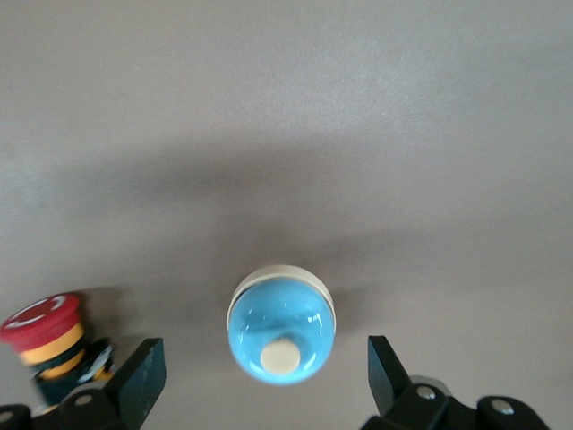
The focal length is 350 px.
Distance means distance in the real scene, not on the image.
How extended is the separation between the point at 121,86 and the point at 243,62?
66 millimetres

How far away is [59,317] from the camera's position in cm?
18.5

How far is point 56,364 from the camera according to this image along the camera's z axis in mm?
190

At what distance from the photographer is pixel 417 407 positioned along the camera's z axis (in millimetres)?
97

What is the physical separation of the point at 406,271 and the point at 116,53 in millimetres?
199

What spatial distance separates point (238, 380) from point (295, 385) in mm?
37

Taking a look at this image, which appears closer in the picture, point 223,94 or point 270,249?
point 223,94

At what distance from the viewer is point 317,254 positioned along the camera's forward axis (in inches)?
7.99

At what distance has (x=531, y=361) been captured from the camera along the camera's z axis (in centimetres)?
21.8

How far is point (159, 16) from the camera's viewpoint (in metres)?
0.173

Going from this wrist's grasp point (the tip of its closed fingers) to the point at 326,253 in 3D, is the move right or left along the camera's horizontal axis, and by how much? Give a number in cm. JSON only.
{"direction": "right", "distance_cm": 3.3}

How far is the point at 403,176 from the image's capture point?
191mm

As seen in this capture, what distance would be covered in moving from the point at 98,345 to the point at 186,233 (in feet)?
0.298

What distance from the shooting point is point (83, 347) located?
20.3 centimetres

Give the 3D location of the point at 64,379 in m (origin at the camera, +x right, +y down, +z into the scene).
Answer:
(-0.125, 0.091, 0.192)

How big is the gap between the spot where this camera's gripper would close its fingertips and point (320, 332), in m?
0.031

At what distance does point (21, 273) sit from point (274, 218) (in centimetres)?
15.7

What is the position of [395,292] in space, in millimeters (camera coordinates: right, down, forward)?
(64, 46, 208)

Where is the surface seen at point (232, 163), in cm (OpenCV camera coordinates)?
(-3.1, -2.9, 19.0)

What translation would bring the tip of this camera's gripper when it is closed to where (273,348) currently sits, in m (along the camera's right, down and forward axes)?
(0.003, 0.006, 0.008)

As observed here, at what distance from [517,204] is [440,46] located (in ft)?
0.319

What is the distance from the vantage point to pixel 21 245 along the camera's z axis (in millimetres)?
202

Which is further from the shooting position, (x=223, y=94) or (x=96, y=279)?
(x=96, y=279)

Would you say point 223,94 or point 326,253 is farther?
point 326,253

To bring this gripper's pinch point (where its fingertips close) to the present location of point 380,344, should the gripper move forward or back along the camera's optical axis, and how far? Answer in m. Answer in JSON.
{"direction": "back", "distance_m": 0.028}
